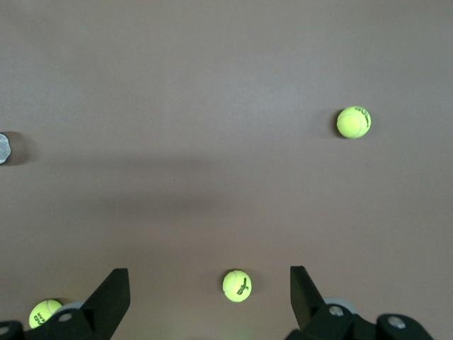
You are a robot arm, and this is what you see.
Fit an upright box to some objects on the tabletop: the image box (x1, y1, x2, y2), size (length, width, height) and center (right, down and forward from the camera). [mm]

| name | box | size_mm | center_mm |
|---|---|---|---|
| yellow tennis ball | [337, 106, 372, 139] | [63, 59, 58] | [268, -102, 583] |
| yellow tennis ball | [222, 270, 252, 302] | [64, 60, 62] | [25, 265, 642] |

